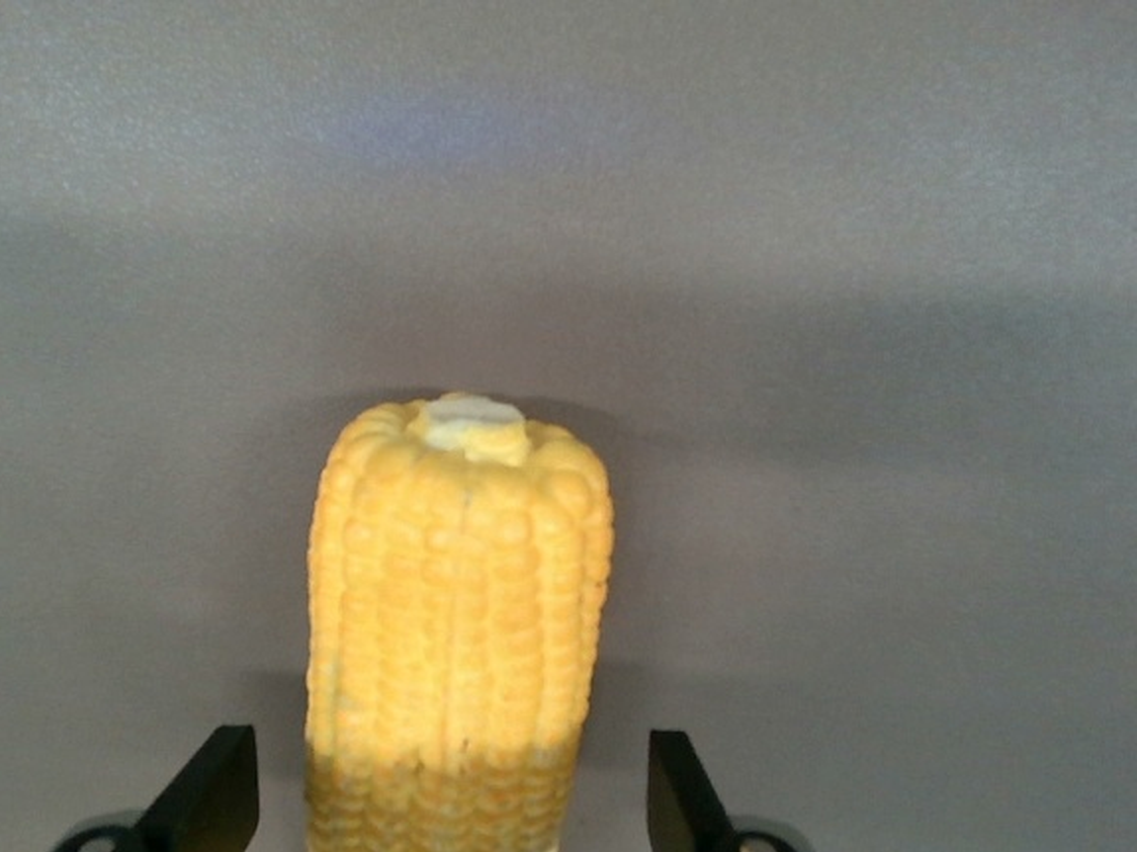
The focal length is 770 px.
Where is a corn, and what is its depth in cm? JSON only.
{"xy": [461, 534], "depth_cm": 11.2}
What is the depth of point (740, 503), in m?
0.151
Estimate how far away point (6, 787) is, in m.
0.180
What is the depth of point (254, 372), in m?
0.147
